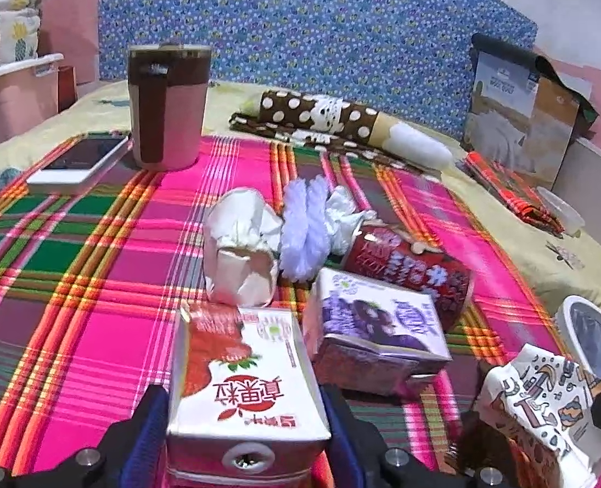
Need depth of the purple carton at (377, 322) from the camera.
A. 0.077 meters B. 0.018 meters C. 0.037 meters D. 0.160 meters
D.

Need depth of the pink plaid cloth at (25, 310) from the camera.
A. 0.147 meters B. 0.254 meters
A.

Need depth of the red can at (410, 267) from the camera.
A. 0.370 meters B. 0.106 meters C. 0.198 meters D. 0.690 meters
C.

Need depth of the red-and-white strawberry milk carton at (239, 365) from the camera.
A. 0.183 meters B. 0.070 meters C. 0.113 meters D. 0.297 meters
C.

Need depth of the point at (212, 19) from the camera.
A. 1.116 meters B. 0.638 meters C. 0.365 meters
A.

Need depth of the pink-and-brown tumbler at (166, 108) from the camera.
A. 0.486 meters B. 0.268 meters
B.

